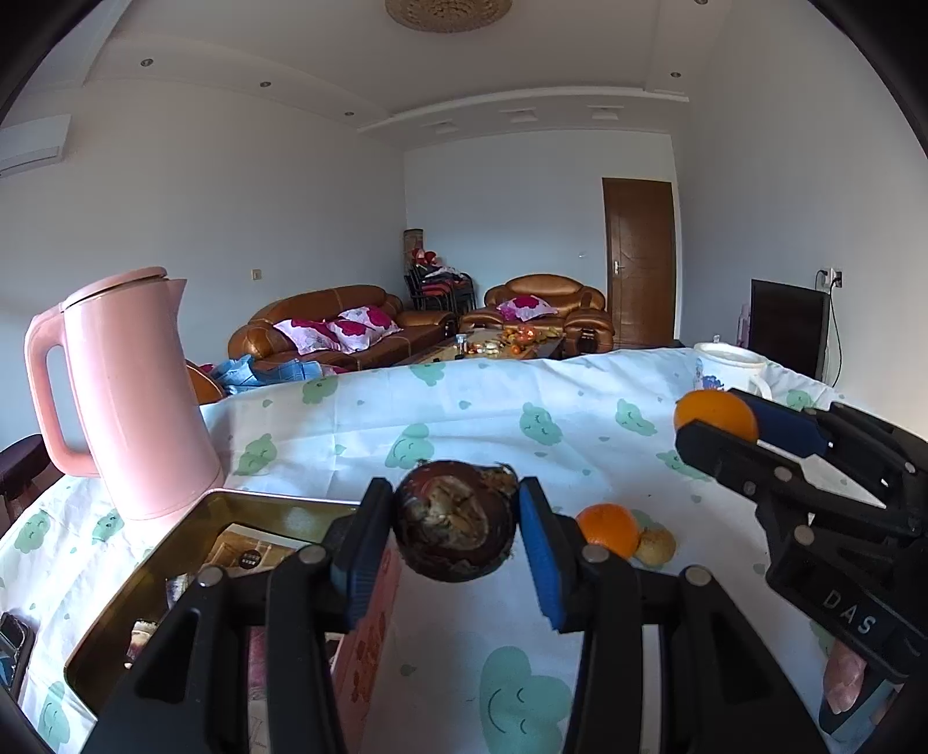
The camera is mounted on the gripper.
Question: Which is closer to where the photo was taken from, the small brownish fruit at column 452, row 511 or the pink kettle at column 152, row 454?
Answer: small brownish fruit

